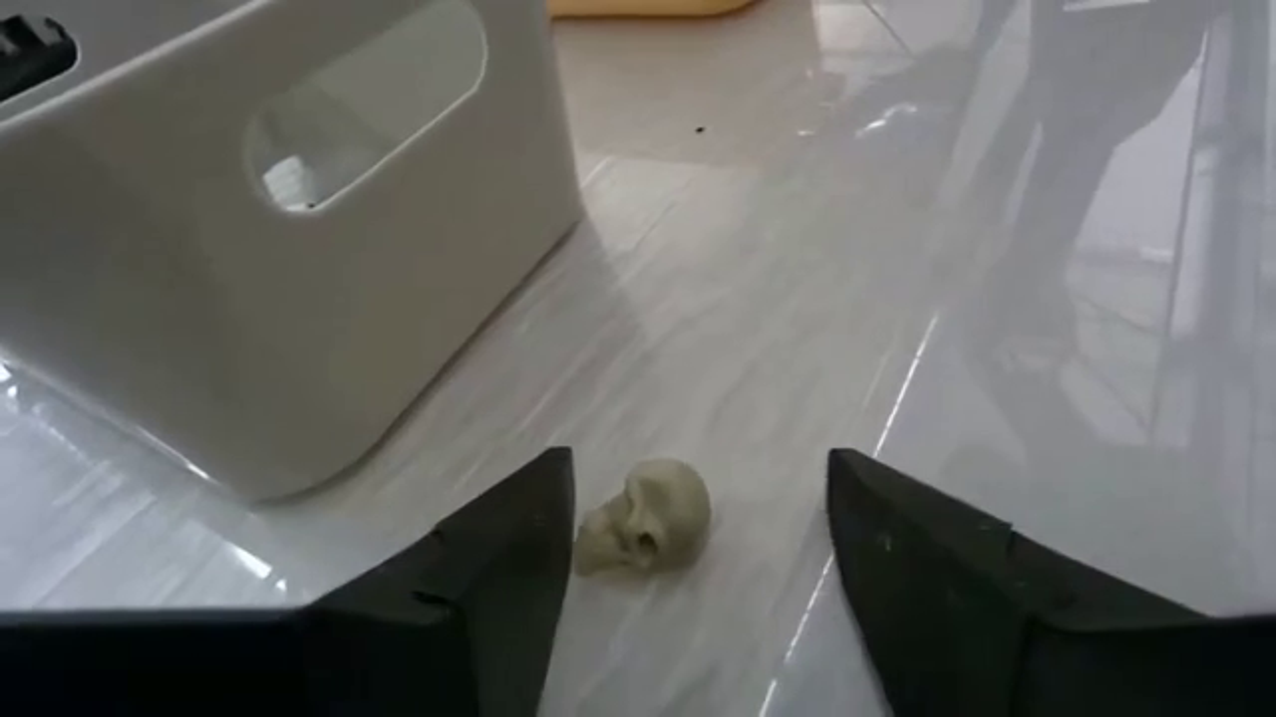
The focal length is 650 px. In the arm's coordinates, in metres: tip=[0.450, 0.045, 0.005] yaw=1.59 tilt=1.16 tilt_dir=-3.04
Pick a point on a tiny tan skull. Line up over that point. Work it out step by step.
Tiny tan skull: at (648, 520)
Going straight down, the gripper lands at: (703, 476)
Error right in the picture ~ -0.009 m
Error up in the picture ~ -0.009 m
Picture right, in the arm's axes = (cos(yaw), sin(yaw)) = (cos(1.59), sin(1.59)) = (-0.019, 1.000)
Picture up, in the arm's axes = (-sin(yaw), cos(yaw)) = (-1.000, -0.019)
Move = error right * picture right + error up * picture up = -0.009 * (-0.019, 1.000) + (-0.009) * (-1.000, -0.019) = (0.009, -0.009) m
Target = tip + move = (0.450, 0.045) + (0.009, -0.009) = (0.459, 0.036) m
Length of the move = sqrt(0.009**2 + (-0.009)**2) = 0.013 m
Already lined up (within 0.02 m)? 0.013 < 0.02, so yes
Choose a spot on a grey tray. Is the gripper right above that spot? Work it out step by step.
Grey tray: at (262, 238)
Going straight down, the gripper lands at: (703, 476)
Error right in the picture ~ -0.065 m
Error up in the picture ~ 0.022 m
Picture right, in the arm's axes = (cos(yaw), sin(yaw)) = (cos(1.59), sin(1.59)) = (-0.019, 1.000)
Picture up, in the arm's axes = (-sin(yaw), cos(yaw)) = (-1.000, -0.019)
Move = error right * picture right + error up * picture up = -0.065 * (-0.019, 1.000) + 0.022 * (-1.000, -0.019) = (-0.021, -0.065) m
Target = tip + move = (0.450, 0.045) + (-0.021, -0.065) = (0.429, -0.020) m
Length of the move = sqrt((-0.021)**2 + (-0.065)**2) = 0.068 m
Lined up (within 0.02 m)? 0.068 >= 0.02, so no
